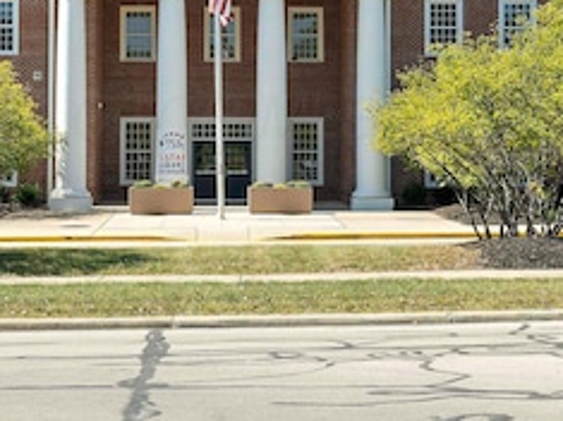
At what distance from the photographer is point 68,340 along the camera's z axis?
1429 centimetres

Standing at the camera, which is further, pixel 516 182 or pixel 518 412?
pixel 516 182

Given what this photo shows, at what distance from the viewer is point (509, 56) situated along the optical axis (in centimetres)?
2366

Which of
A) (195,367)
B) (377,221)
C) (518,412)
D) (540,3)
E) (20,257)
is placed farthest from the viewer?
(540,3)

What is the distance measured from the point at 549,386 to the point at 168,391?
9.60 ft

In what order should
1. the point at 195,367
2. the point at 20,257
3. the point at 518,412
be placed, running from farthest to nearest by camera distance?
the point at 20,257
the point at 195,367
the point at 518,412

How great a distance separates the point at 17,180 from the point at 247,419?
30.7 meters

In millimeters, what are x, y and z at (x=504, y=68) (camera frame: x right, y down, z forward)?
(3590, -2302, 22995)

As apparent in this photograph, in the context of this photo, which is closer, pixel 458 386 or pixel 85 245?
pixel 458 386

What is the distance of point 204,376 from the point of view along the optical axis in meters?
11.7

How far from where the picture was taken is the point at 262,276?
2019 centimetres

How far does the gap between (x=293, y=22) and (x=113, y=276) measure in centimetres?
2359

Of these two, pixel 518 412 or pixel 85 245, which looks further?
pixel 85 245

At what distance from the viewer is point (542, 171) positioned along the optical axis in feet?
78.1

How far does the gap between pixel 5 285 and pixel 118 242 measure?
843 centimetres

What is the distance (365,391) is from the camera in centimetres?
1097

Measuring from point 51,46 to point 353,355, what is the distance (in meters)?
28.4

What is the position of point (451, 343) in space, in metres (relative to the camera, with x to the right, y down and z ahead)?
(1.65, 1.28, 14.01)

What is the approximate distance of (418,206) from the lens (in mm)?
39604

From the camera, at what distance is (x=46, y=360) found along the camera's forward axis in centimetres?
1275

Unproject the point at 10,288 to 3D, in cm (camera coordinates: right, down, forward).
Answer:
(-345, 99, 1809)

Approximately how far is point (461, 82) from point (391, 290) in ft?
21.1

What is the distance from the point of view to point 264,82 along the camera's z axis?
127 feet
